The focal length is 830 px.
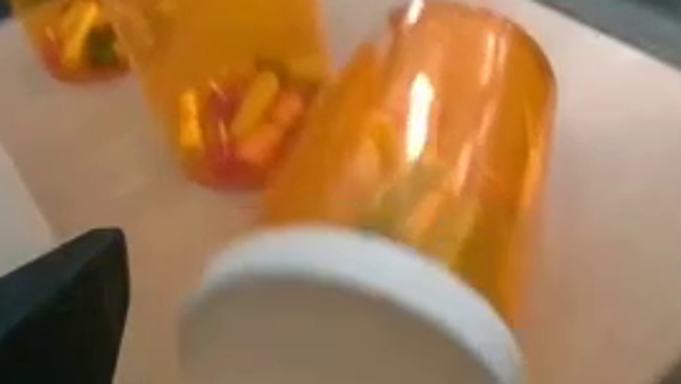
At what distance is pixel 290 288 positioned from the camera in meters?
0.10

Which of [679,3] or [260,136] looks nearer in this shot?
[260,136]

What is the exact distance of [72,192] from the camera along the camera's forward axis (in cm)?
18.0

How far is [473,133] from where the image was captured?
12.1 centimetres

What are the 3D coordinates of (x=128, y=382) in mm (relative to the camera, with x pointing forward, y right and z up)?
(144, -36, -32)

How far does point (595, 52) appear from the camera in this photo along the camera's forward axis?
0.18m

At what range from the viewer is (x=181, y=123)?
0.542 feet

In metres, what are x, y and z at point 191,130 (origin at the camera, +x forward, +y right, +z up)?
(0.165, -0.030, 0.012)

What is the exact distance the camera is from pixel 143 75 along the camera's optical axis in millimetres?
160

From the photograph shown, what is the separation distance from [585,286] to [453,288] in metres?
0.05

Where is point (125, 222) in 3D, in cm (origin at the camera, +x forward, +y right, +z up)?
(17.1, -4.4, -0.6)

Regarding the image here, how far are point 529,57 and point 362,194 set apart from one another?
0.156 feet

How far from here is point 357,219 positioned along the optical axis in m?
0.11

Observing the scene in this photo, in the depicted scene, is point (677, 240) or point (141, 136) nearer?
point (677, 240)

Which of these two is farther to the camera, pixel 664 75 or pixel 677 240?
pixel 664 75

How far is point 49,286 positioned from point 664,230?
0.11m

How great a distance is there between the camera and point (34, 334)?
8.2cm

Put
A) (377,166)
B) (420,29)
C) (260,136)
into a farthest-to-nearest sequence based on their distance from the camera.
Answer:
(260,136) > (420,29) > (377,166)

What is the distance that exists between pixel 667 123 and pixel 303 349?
0.320 ft

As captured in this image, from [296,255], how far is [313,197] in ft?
0.06

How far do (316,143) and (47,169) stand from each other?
0.09 meters

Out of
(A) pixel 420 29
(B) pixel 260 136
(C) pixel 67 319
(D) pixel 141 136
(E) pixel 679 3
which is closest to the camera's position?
(C) pixel 67 319

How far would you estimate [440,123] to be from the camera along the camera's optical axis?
0.393ft
